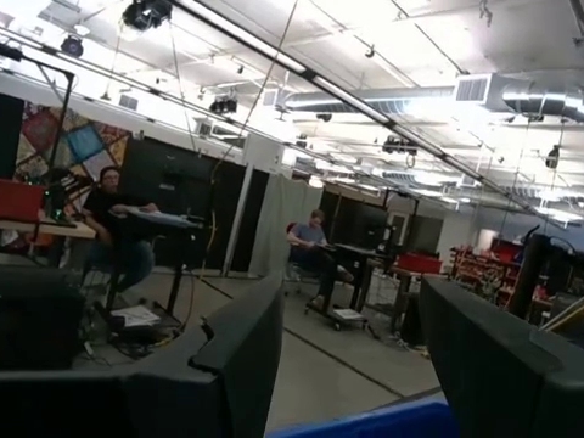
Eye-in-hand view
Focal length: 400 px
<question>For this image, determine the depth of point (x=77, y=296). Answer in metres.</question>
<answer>2.4</answer>
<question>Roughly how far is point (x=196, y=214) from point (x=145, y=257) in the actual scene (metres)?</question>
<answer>0.5</answer>
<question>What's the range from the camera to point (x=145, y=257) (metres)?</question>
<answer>3.4</answer>
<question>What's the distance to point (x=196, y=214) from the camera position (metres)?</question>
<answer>3.4</answer>
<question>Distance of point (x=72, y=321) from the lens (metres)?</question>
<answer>2.4</answer>
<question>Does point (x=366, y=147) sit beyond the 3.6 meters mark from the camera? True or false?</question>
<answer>true</answer>
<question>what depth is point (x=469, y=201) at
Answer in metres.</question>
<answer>5.3</answer>
